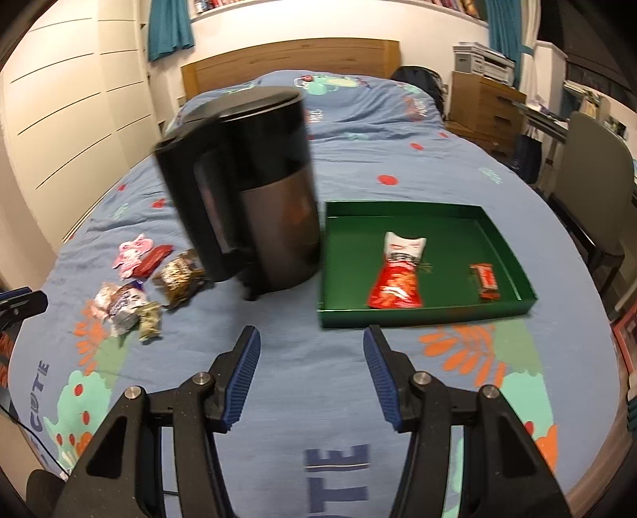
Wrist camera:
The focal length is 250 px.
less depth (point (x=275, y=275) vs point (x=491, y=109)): point (x=275, y=275)
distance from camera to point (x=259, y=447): 0.18 m
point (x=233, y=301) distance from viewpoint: 0.31 m
